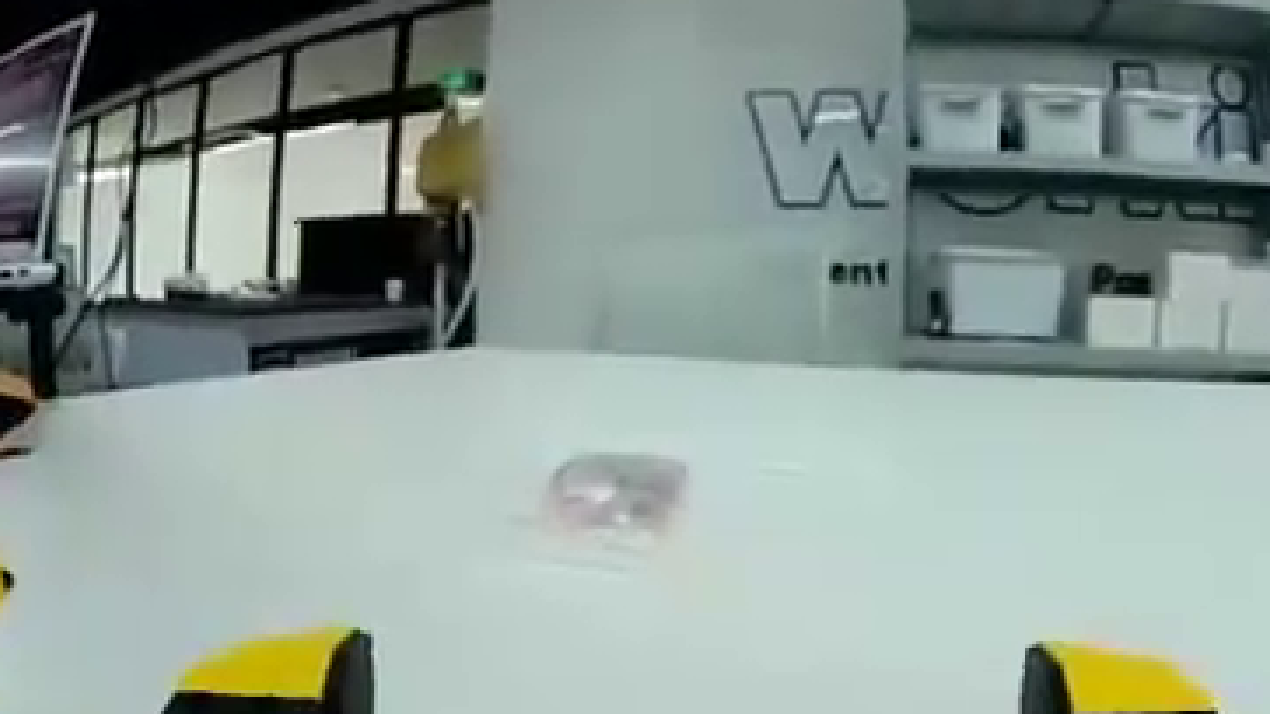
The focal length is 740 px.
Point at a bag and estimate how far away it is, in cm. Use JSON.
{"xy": [614, 488], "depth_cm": 37.9}
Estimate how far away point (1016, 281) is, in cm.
288.3
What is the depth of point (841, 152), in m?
3.711
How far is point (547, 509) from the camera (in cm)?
38.5
